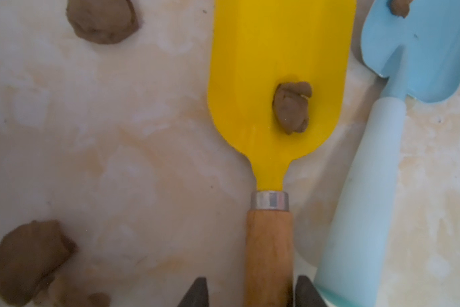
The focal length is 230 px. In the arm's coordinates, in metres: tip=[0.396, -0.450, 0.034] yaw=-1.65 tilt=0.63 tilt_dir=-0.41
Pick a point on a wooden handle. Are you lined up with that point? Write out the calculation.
Wooden handle: pixel (268, 241)
Where the gripper would land if lowered vertically: (250, 289)
Gap right in the image ~ 0.006 m
Gap up in the image ~ 0.020 m
Image right, in the arm's axes = (cos(yaw), sin(yaw)) = (cos(-1.65), sin(-1.65)) = (-0.079, -0.997)
Image up, in the arm's axes = (-sin(yaw), cos(yaw)) = (0.997, -0.079)
Move = gap right * image right + gap up * image up = 0.006 * (-0.079, -0.997) + 0.020 * (0.997, -0.079) = (0.019, -0.008) m
New position = tip + move = (0.396, -0.450) + (0.019, -0.008) = (0.415, -0.458) m
Distance to move = sqrt(0.019**2 + (-0.008)**2) = 0.021 m
Lined up (within 0.02 m)? 0.021 >= 0.02, so no
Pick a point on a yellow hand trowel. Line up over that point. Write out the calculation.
Yellow hand trowel: pixel (280, 50)
Where the gripper would land if lowered vertically: (250, 289)
Gap right in the image ~ 0.015 m
Gap up in the image ~ 0.104 m
Image right, in the arm's axes = (cos(yaw), sin(yaw)) = (cos(-1.65), sin(-1.65)) = (-0.079, -0.997)
Image up, in the arm's axes = (-sin(yaw), cos(yaw)) = (0.997, -0.079)
Move = gap right * image right + gap up * image up = 0.015 * (-0.079, -0.997) + 0.104 * (0.997, -0.079) = (0.103, -0.023) m
New position = tip + move = (0.396, -0.450) + (0.103, -0.023) = (0.499, -0.473) m
Distance to move = sqrt(0.103**2 + (-0.023)**2) = 0.106 m
Lined up to begin with (within 0.02 m)? 0.106 >= 0.02, so no
